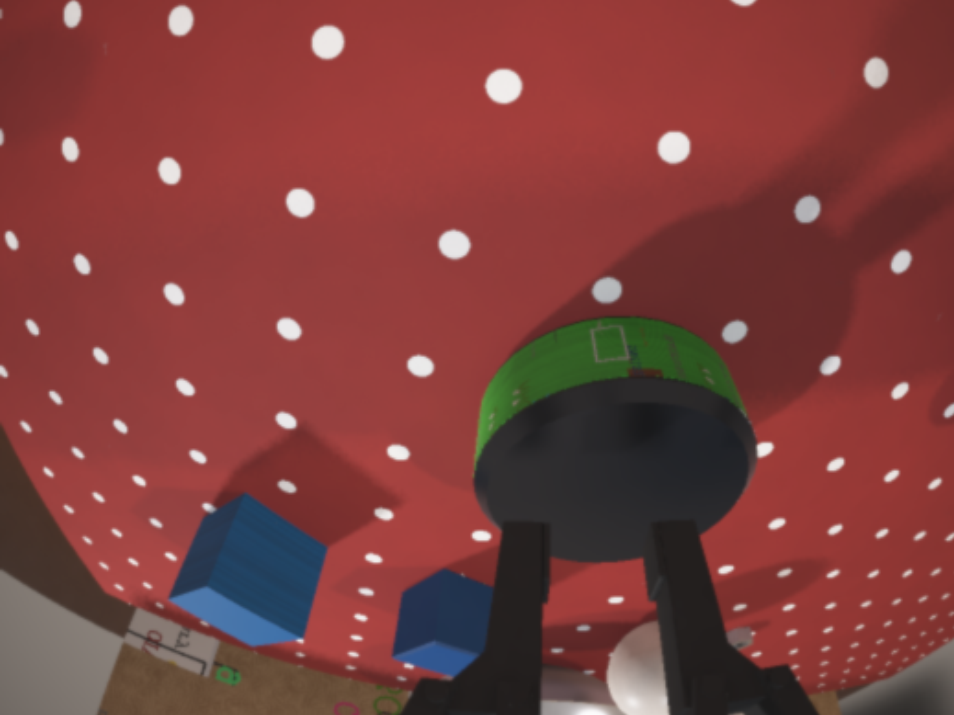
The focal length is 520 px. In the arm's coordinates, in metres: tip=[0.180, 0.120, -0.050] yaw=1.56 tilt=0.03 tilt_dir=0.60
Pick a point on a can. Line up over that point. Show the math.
Can: pixel (613, 436)
Going straight down, the gripper lands at: (593, 482)
Offset right in the image ≈ 0.004 m
Offset up in the image ≈ 0.019 m
Image right, in the arm's axes = (cos(yaw), sin(yaw)) = (cos(1.56), sin(1.56)) = (0.011, 1.000)
Image up, in the arm's axes = (-sin(yaw), cos(yaw)) = (-1.000, 0.011)
Move = offset right · image right + offset up · image up = 0.004 · (0.011, 1.000) + 0.019 · (-1.000, 0.011) = (-0.019, 0.004) m
Target = tip + move = (0.180, 0.120) + (-0.019, 0.004) = (0.161, 0.124) m
Distance to move = √((-0.019)² + 0.004²) = 0.019 m
Lined up to begin with (within 0.02 m)? 0.019 < 0.02, so yes
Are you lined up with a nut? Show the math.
Nut: pixel (739, 636)
Going straight down, the gripper lands at: (593, 482)
Offset right in the image ≈ 0.130 m
Offset up in the image ≈ -0.219 m
Image right, in the arm's axes = (cos(yaw), sin(yaw)) = (cos(1.56), sin(1.56)) = (0.011, 1.000)
Image up, in the arm's axes = (-sin(yaw), cos(yaw)) = (-1.000, 0.011)
Move = offset right · image right + offset up · image up = 0.130 · (0.011, 1.000) + (-0.219) · (-1.000, 0.011) = (0.220, 0.128) m
Target = tip + move = (0.180, 0.120) + (0.220, 0.128) = (0.400, 0.248) m
Distance to move = √(0.220² + 0.128²) = 0.255 m
Lined up (within 0.02 m)? 0.255 ≥ 0.02, so no
